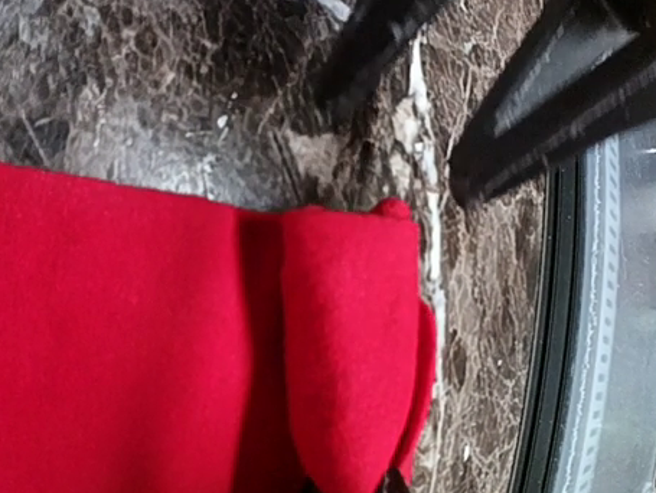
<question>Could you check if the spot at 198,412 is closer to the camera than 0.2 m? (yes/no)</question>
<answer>yes</answer>
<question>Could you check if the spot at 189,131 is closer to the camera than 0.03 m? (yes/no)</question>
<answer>no</answer>
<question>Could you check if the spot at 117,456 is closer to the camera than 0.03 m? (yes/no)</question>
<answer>no</answer>
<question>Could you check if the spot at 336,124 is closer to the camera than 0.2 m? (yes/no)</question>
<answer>yes</answer>
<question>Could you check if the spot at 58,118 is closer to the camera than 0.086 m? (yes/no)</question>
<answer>yes</answer>
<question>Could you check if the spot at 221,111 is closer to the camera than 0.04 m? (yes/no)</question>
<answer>no</answer>
